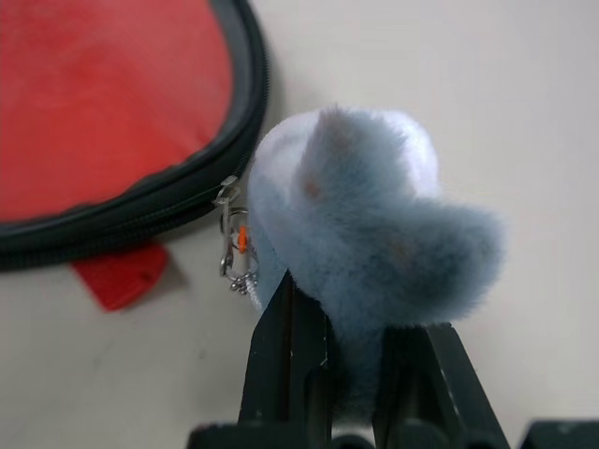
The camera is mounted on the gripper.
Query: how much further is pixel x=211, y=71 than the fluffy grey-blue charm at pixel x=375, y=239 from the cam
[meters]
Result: about 0.100 m
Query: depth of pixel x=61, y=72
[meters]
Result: about 0.141 m
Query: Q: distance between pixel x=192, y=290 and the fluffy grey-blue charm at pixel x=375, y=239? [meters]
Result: about 0.089 m
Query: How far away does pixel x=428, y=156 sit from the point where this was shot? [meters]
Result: about 0.078 m
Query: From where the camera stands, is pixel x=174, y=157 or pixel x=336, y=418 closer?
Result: pixel x=336, y=418
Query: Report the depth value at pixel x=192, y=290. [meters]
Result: about 0.129 m
